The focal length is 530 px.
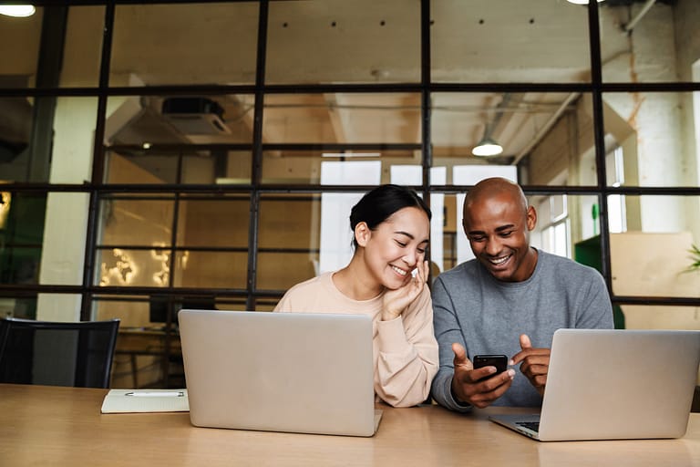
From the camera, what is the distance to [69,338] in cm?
184

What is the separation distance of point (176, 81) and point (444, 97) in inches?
56.4

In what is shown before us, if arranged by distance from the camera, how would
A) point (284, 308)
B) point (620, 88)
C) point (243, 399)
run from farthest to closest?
point (620, 88), point (284, 308), point (243, 399)

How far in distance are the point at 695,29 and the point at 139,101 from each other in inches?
111

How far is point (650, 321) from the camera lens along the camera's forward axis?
7.93ft

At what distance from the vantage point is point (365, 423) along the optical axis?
0.99m

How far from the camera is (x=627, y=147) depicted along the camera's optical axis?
255 centimetres

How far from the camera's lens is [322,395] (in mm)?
976

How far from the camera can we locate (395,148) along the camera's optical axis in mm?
2779

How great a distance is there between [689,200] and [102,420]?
2.56m

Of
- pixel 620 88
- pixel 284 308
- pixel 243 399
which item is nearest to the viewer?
pixel 243 399

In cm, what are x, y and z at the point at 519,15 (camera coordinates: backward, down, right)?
(-270, -111, 86)

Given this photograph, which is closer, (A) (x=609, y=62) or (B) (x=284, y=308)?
(B) (x=284, y=308)

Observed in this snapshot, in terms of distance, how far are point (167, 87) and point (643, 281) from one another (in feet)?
8.41

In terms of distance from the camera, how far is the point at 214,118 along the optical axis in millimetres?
3000

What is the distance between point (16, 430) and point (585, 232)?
2.36 metres

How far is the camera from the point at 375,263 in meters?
1.62

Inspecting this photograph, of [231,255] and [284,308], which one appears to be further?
[231,255]

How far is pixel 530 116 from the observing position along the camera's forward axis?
2.82 m

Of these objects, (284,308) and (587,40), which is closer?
(284,308)

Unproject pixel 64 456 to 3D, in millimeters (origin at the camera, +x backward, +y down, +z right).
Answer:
(-880, 371, -476)

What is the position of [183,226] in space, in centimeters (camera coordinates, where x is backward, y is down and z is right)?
(-301, -4, -95)

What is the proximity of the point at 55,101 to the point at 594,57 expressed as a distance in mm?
2814
